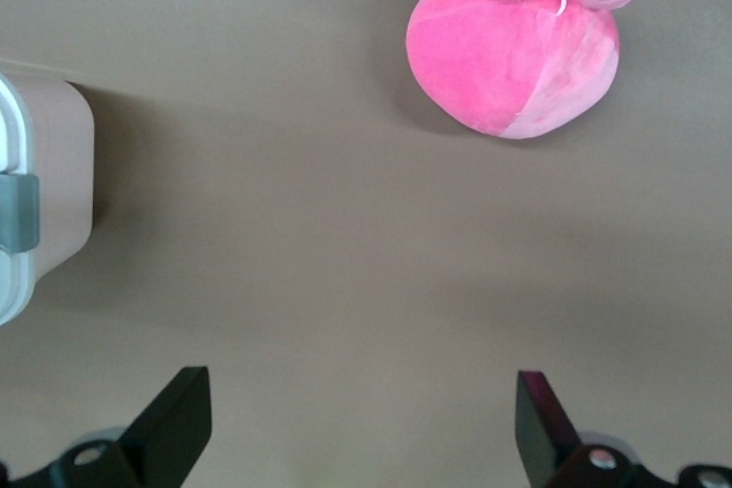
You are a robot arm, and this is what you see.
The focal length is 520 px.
Q1. Tell me whether the jaws would still fall short of the lid near (x=3, y=184) once pushed 10 cm along their axis. (Y/N)
A1. Y.

Q2. Lining up with the lid near (x=3, y=184) — what's the left/right and up/down move for the gripper?
A2. It needs 30.8 cm left and 3.8 cm up.

Q3. Where is the plush near (x=511, y=41) left-right relative to the gripper fingers, and how far?
A3. Around 9.4 cm right.

Q4. If the gripper moves 15 cm in the direction it points, is it still short of the plush near (x=511, y=41), or not? (Y/N)
A4. Y.

Q5. Before grasping, in my camera's picture, do I need to go up or down to point straight at the plush near (x=511, y=41)?
A5. I'd say up.

